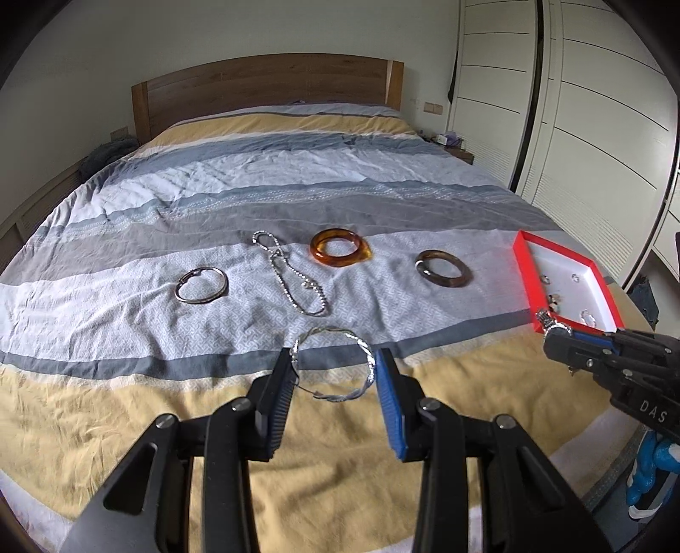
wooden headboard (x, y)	[263, 80]
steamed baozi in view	no
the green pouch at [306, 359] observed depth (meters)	no green pouch visible
